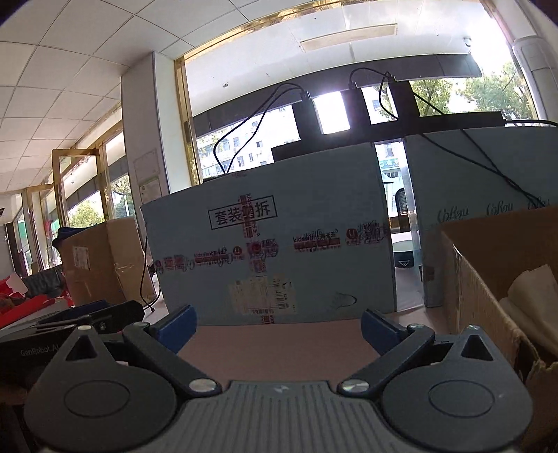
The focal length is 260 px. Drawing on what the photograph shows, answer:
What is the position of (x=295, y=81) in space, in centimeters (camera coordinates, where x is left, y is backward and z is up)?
(-23.5, -329.0, 246.8)

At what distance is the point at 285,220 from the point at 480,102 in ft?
13.322

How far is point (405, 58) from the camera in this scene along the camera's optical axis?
104.08 inches

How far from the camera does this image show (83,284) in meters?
0.722

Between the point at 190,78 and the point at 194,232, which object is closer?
the point at 194,232

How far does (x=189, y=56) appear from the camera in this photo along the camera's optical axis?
216.9cm

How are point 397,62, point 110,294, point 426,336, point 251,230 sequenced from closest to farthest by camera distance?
point 426,336 → point 251,230 → point 110,294 → point 397,62

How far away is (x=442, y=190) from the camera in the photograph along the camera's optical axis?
331 mm

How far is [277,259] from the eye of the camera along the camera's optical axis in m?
0.441

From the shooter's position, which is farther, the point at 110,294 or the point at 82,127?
the point at 82,127

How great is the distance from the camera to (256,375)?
32.7 centimetres

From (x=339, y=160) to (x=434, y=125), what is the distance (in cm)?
16.9

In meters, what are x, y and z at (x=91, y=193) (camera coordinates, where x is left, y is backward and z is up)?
(2.948, -3.236, 0.857)

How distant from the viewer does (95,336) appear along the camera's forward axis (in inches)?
2.78

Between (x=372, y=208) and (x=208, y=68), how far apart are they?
3.360 metres

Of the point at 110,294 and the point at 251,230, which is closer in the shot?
the point at 251,230

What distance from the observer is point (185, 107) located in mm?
2220

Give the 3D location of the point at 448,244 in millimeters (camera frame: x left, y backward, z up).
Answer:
(-204, -270, 4)

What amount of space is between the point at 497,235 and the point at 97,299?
1050mm

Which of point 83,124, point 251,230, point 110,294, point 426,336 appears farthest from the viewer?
point 83,124

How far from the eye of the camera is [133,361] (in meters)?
0.076

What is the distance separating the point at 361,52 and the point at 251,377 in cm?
388.2

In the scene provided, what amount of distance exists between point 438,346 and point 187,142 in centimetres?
263.4
